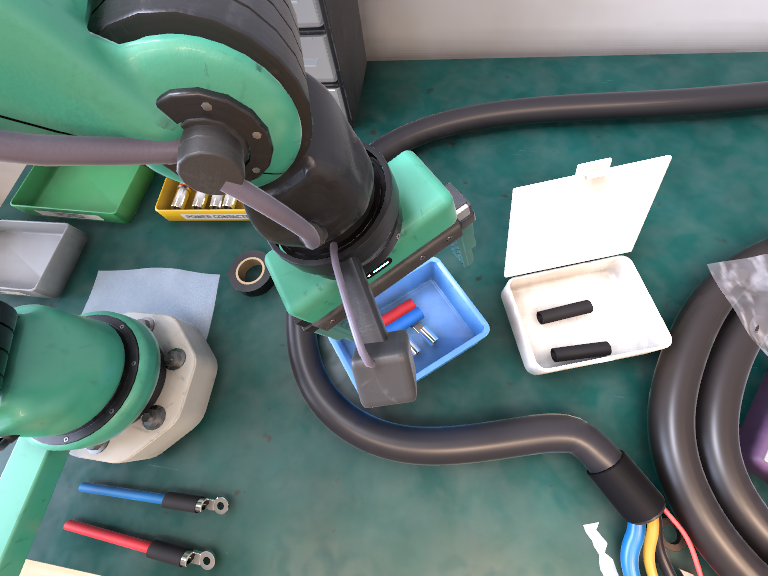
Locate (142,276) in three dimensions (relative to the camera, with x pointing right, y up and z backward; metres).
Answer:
(-0.355, 0.017, -0.487)

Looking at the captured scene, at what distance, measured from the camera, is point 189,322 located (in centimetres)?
45.2

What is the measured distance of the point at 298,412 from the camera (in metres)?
0.396

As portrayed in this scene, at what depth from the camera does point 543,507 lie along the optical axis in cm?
33.7

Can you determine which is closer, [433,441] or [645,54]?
[433,441]

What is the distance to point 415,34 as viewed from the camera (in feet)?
1.892

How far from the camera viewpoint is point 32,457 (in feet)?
1.051

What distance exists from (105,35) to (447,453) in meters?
0.363

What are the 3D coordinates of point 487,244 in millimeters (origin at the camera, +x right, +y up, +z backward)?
(141, 59, -450)

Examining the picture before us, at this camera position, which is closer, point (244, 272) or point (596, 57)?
point (244, 272)

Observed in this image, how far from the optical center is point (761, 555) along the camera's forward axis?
0.289m

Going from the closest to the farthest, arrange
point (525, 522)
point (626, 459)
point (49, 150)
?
point (49, 150), point (626, 459), point (525, 522)

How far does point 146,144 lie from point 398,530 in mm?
395

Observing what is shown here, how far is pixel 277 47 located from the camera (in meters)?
0.079

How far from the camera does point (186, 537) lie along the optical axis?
360 mm

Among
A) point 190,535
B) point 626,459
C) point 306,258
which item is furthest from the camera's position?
point 190,535

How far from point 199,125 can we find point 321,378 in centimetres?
32.9

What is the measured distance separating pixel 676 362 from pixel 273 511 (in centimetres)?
45.5

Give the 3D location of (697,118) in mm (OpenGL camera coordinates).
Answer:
(462, 250, -488)

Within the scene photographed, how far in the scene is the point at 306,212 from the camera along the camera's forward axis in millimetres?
127

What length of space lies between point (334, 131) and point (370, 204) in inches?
1.46

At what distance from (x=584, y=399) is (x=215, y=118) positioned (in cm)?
42.5
